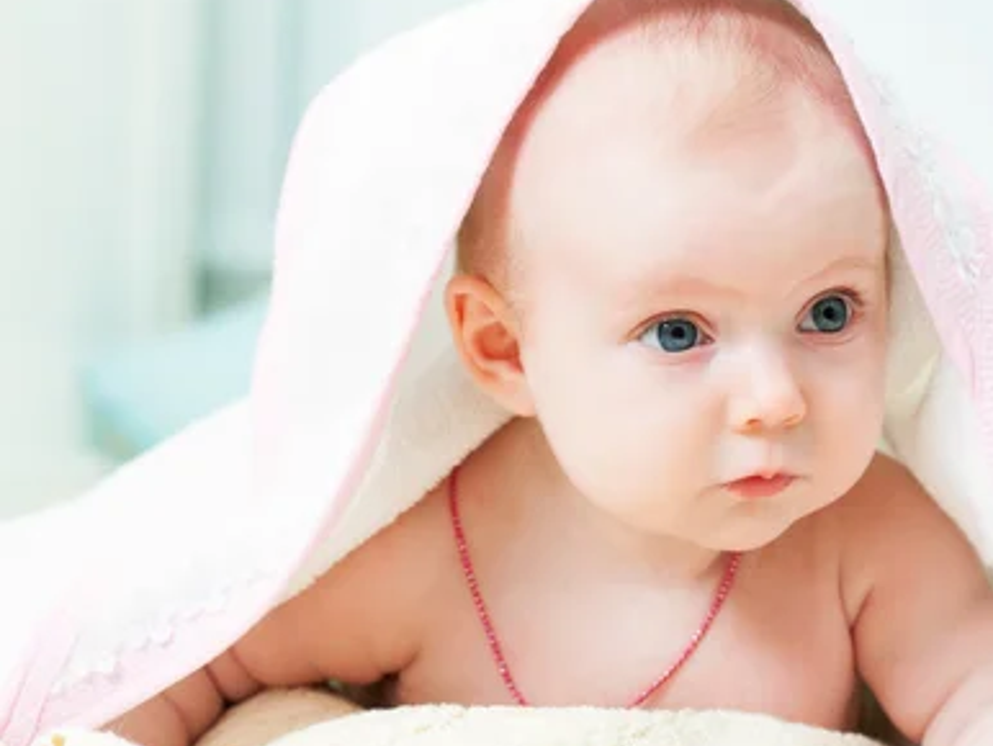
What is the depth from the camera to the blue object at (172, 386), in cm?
130.2
